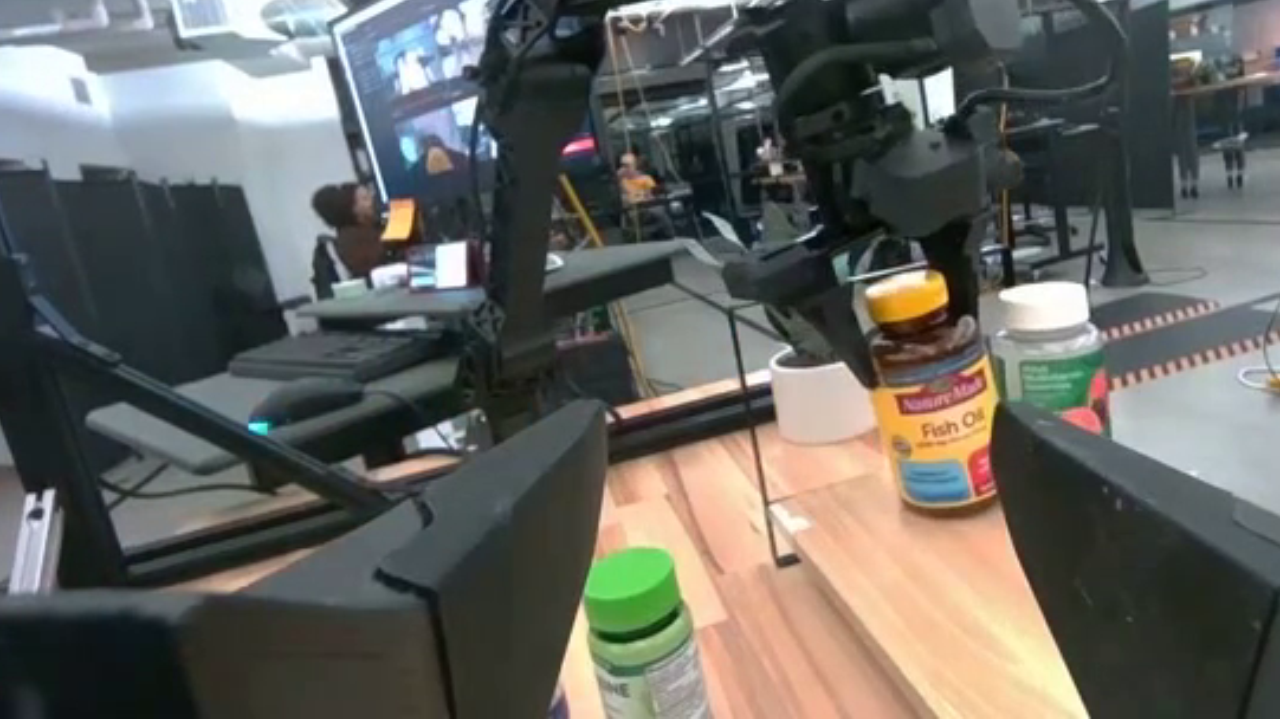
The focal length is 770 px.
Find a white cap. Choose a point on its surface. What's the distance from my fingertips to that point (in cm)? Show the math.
Where the fingertips would meet: pixel (811, 429), depth ≈ 10.9 cm
White cap: pixel (1042, 306), depth ≈ 44.6 cm
Ahead = object depth - fingertip depth = 44.6 - 10.9 = 33.7 cm
Right of the fingertips ≈ 16.7 cm
Down from the fingertips ≈ -1.4 cm
Distance = sqrt(ahead^2 + right^2 + down^2) = sqrt(33.7^2 + 16.7^2 + (-1.4)^2) = 37.6 cm
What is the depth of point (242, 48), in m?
4.228
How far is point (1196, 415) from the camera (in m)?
2.486
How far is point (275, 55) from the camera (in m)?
4.326
